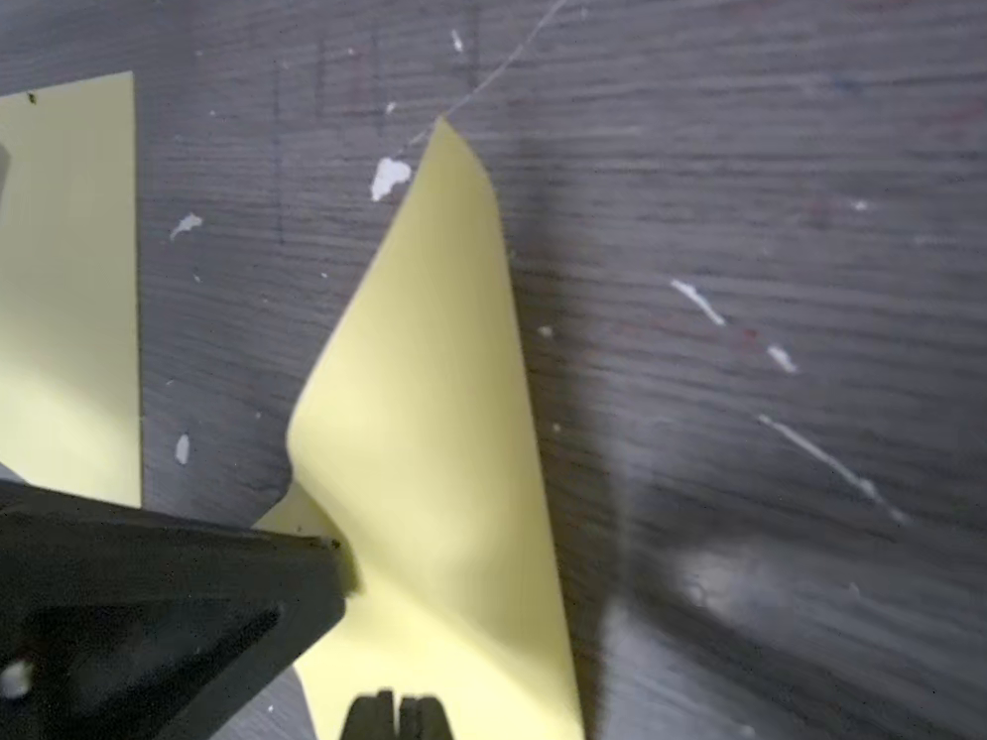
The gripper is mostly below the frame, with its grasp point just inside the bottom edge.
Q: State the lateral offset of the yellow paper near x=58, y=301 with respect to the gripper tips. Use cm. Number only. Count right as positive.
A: -13.5
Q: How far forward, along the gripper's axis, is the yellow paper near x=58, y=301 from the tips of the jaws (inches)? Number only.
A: 6.5
